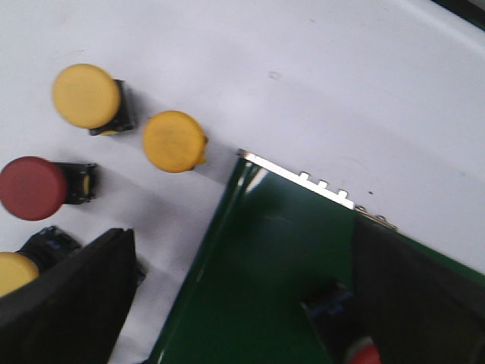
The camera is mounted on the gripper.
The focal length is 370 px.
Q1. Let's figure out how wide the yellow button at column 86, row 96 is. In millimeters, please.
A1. 39

